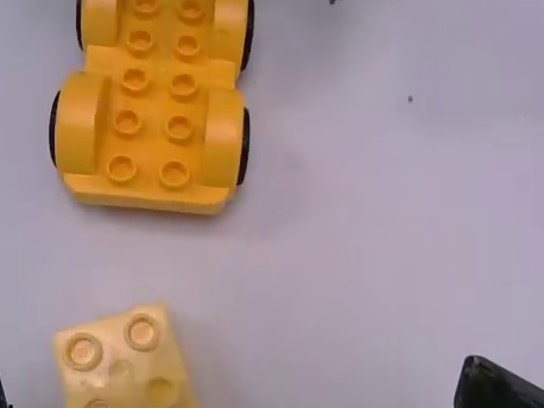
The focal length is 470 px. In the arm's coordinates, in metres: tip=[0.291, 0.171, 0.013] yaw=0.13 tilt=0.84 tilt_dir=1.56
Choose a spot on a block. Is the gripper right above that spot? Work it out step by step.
Block: pixel (131, 405)
Where the gripper would land: (208, 390)
Gap right in the picture ≈ -0.022 m
Gap up in the picture ≈ -0.003 m
Picture right, in the arm's axes = (cos(yaw), sin(yaw)) = (cos(0.13), sin(0.13)) = (0.992, 0.130)
Picture up, in the arm's axes = (-sin(yaw), cos(yaw)) = (-0.130, 0.992)
Move = gap right * picture right + gap up * picture up = -0.022 * (0.992, 0.130) + (-0.003) * (-0.130, 0.992) = (-0.021, -0.006) m
Goal = tip + move = (0.291, 0.171) + (-0.021, -0.006) = (0.270, 0.165) m
Distance to move = sqrt((-0.021)^2 + (-0.006)^2) = 0.022 m
Lined up (within 0.02 m)? 0.022 >= 0.02, so no
